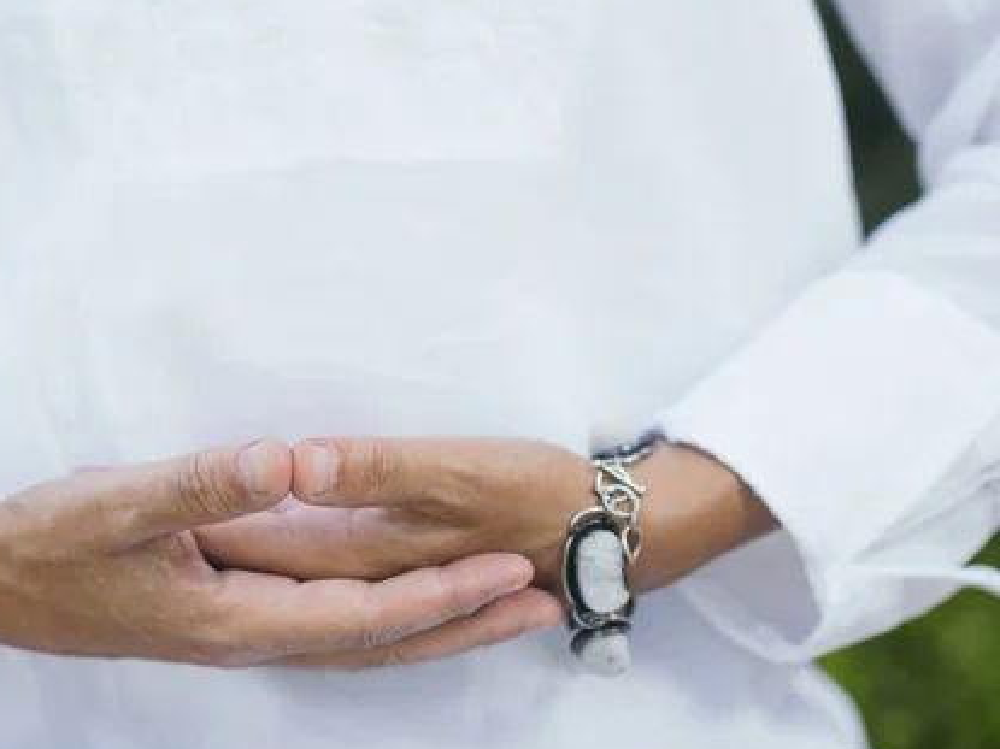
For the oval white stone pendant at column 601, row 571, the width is 1.3 cm.
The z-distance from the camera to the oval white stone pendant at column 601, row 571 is 73.6 cm.
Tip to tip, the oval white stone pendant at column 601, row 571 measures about 2.4 cm.
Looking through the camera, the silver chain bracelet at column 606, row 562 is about 73.5 cm away.
